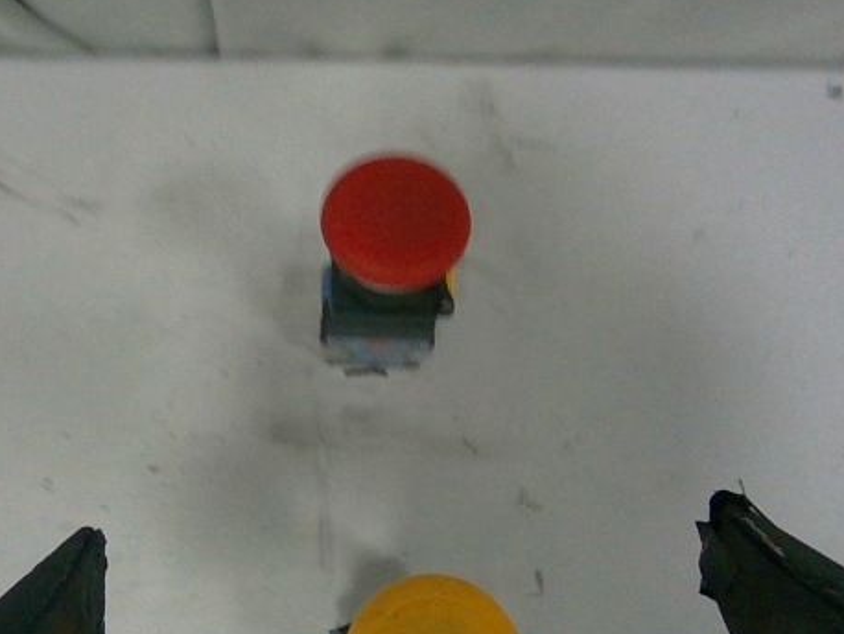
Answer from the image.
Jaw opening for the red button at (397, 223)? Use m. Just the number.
0.037
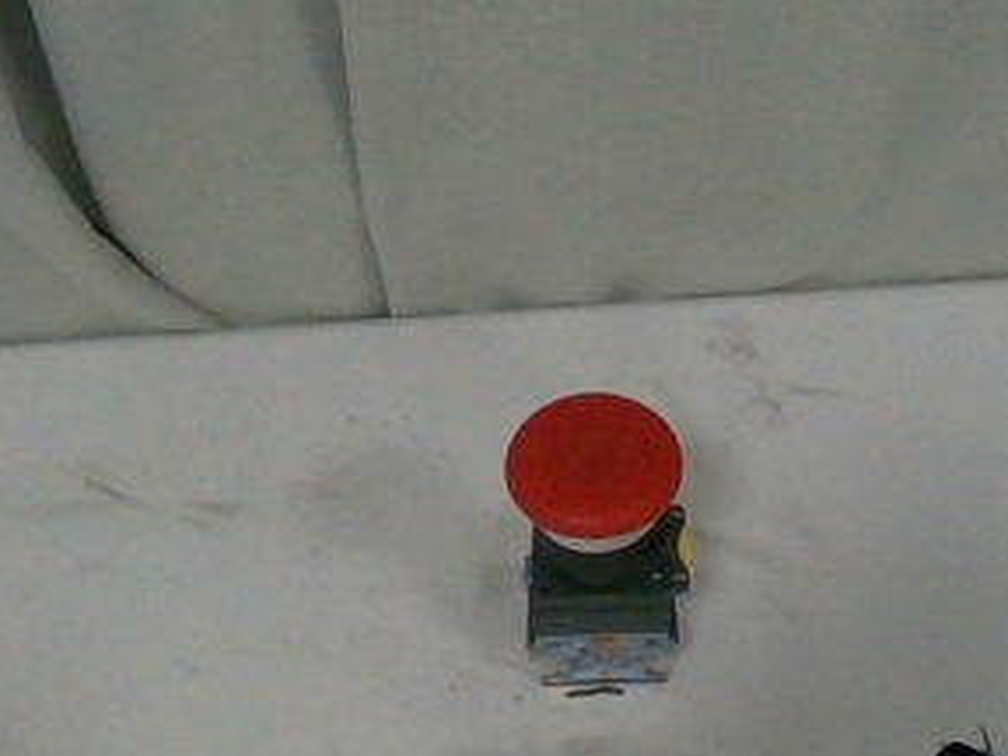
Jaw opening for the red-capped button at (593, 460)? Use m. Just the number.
0.037
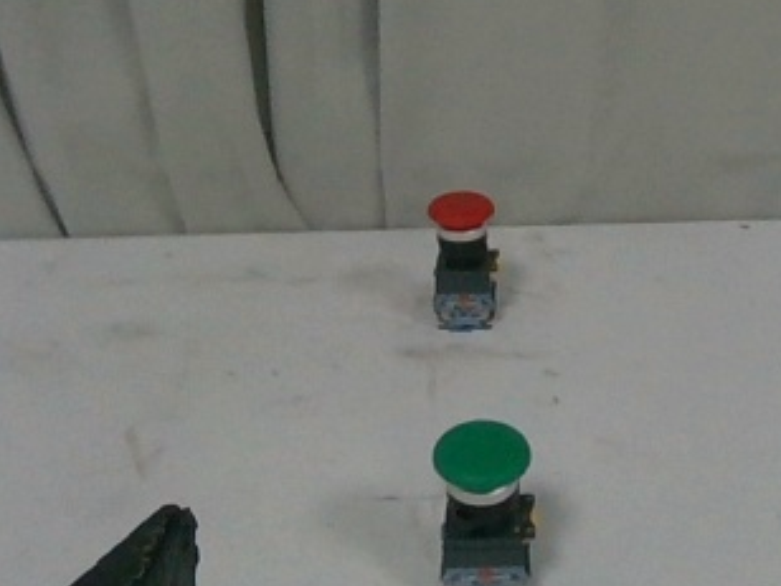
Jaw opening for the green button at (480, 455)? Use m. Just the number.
0.036
